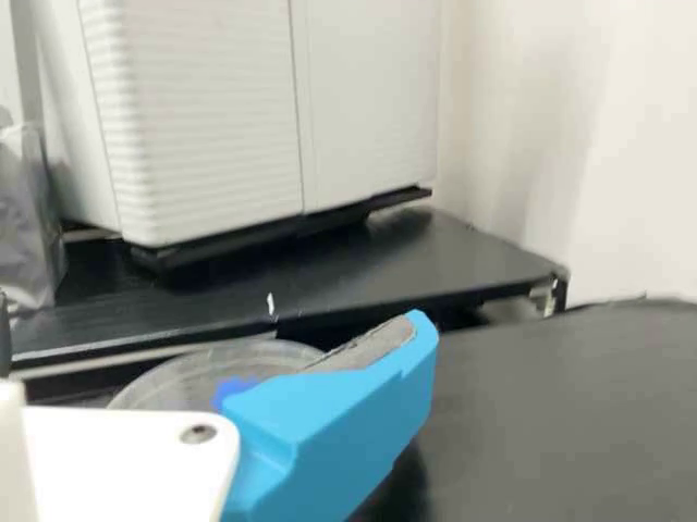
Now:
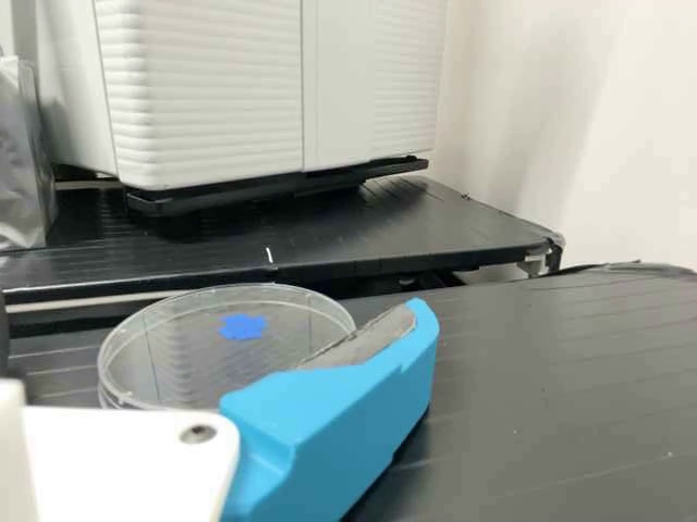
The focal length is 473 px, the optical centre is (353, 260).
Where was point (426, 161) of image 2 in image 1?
[429, 190]
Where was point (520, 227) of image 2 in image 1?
[523, 260]
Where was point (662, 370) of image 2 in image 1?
[667, 427]
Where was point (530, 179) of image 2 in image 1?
[534, 206]
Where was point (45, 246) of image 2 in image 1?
[53, 305]
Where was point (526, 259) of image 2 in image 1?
[531, 294]
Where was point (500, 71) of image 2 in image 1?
[497, 99]
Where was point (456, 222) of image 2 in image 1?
[459, 256]
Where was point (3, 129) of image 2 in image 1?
[9, 196]
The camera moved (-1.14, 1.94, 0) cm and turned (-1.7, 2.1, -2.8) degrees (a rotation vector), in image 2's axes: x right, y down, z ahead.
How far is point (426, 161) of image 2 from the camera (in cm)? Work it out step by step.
In image 1: (429, 190)
Lens distortion: small
Corrected for the turn = (429, 190) rotated by (1.7, -2.1, 2.8) degrees = (415, 179)
Parallax in y = 179 - 161 = 18 px
Pixels from centre = 179 - 260 = -81 px
Depth = (focal length * move down - pixels from centre * move ahead) / parallax = (473 * 1.94 - (-81) * 0) / 18 = (917.62 - 0) / 18 = 917.62 / 18 = 51.0 cm
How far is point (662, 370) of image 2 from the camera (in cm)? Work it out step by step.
In image 1: (667, 427)
Lens distortion: small
Corrected for the turn = (667, 427) rotated by (1.7, -2.1, 2.8) degrees = (632, 422)
Parallax in y = 422 - 370 = 52 px
Pixels from centre = 422 - 260 = 162 px
Depth = (focal length * move down - pixels from centre * move ahead) / parallax = (473 * 1.94 - 162 * 0) / 52 = (917.62 - 0) / 52 = 917.62 / 52 = 17.6 cm
